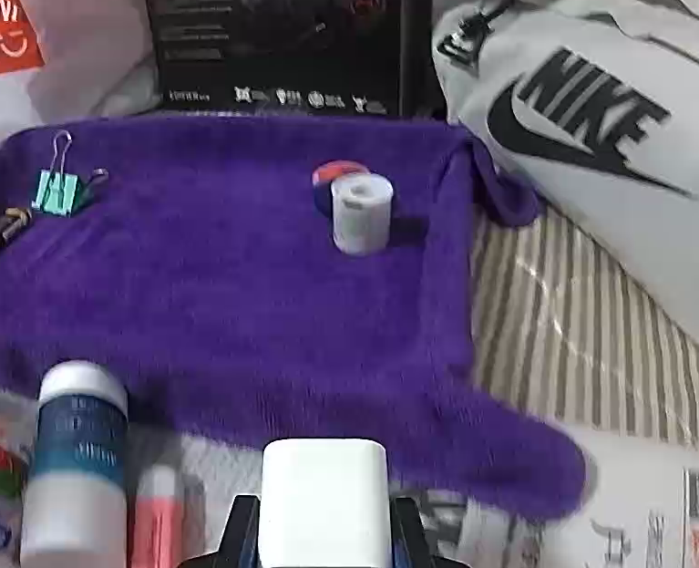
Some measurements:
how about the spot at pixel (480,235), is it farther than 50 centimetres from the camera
no
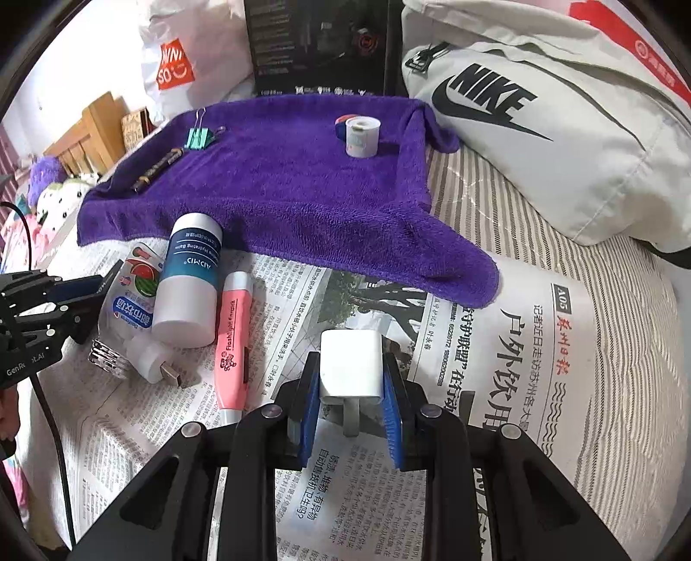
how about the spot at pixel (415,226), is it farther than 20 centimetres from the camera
no
